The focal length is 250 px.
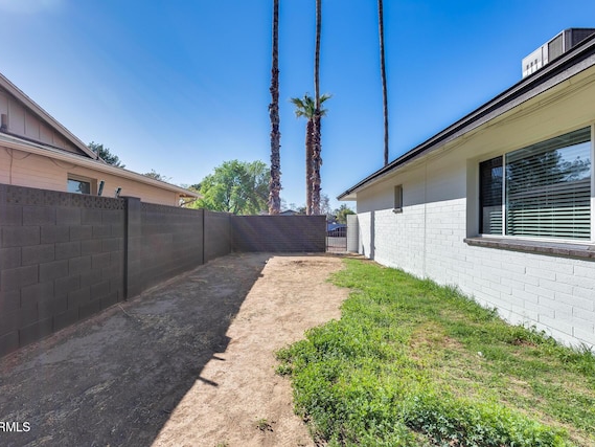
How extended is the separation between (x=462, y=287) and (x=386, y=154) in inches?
485

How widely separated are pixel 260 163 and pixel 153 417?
35512 millimetres

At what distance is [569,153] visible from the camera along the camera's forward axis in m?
3.03

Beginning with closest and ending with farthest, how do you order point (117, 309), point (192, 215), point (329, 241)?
point (117, 309) → point (192, 215) → point (329, 241)

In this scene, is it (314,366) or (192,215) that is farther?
(192,215)

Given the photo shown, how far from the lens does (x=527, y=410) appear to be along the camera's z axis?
5.94ft

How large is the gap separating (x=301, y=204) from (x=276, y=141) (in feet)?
162

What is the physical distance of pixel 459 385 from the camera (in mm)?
2084

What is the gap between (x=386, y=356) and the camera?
254 cm

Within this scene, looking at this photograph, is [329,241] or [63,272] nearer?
[63,272]

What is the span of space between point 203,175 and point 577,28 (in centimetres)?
3473

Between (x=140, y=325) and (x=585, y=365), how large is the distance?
16.1ft

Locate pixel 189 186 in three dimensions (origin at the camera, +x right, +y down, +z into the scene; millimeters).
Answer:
(-17899, -6066, 40977)

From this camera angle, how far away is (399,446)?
144cm

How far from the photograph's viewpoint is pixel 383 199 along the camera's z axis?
358 inches

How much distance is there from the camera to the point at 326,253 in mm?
11718

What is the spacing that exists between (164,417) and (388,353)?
203 centimetres

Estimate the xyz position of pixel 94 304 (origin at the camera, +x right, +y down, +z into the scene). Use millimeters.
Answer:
(-3030, 1197, 3654)

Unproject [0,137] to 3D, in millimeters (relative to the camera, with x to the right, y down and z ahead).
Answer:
(-5323, -1536, 4337)

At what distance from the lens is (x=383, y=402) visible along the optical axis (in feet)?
5.83

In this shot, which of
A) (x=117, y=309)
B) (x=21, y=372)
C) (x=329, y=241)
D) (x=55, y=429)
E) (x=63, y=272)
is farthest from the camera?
(x=329, y=241)

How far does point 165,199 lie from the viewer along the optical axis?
419 inches
